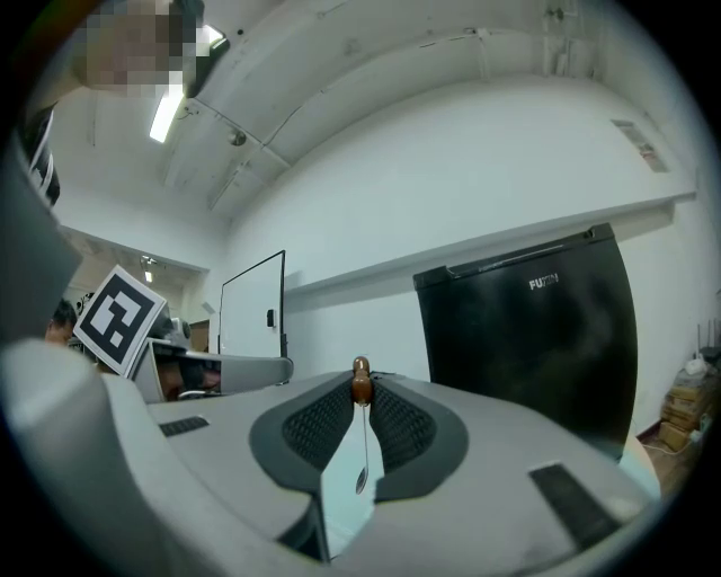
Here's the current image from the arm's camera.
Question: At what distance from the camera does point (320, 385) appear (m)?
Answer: 0.081m

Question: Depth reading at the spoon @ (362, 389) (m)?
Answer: 0.092m

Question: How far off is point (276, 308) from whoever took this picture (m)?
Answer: 1.016m

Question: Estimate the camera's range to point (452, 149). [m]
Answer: 0.793m

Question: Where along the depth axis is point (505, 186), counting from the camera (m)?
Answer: 0.626m

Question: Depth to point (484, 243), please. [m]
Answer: 0.732m

